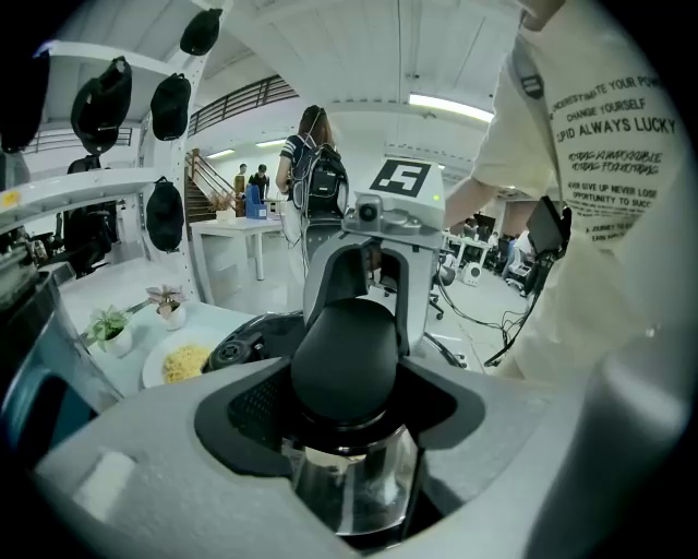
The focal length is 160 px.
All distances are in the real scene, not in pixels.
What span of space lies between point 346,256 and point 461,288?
3008mm

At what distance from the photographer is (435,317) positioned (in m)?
1.587

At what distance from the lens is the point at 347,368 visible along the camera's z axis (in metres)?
0.088

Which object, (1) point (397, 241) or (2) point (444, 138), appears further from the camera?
(2) point (444, 138)

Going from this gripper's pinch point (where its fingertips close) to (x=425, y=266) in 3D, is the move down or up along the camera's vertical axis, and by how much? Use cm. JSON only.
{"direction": "up", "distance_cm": 6.2}

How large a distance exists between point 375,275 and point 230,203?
1.411m

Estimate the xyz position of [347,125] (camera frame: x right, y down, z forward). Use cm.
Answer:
(5.8, -339.0, 290.2)

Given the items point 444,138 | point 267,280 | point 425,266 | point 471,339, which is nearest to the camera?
point 425,266

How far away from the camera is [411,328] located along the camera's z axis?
0.338ft

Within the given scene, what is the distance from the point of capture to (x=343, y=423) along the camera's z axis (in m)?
0.068

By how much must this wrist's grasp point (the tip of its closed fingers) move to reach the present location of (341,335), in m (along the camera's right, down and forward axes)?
(-0.010, -0.016, -0.008)

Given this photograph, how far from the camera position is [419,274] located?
0.412ft

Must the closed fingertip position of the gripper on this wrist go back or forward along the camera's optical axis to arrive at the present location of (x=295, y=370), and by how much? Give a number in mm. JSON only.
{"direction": "back", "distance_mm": 23}

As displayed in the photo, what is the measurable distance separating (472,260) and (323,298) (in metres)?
4.116

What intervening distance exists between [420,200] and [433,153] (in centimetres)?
532.5

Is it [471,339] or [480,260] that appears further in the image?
[480,260]

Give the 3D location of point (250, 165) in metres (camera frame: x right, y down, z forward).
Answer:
(-2.696, -3.187, 3.797)

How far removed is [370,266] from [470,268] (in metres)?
3.377

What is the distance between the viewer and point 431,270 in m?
0.127

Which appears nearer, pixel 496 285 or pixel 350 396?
pixel 350 396

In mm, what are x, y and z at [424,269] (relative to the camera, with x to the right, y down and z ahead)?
(66, -6, 127)

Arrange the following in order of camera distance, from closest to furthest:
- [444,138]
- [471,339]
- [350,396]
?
1. [350,396]
2. [471,339]
3. [444,138]

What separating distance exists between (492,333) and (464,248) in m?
2.223

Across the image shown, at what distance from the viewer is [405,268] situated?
132 mm

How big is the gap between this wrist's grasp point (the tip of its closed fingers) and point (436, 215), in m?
0.135

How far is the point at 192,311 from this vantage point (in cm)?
29.0

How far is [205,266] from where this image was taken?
1125 millimetres
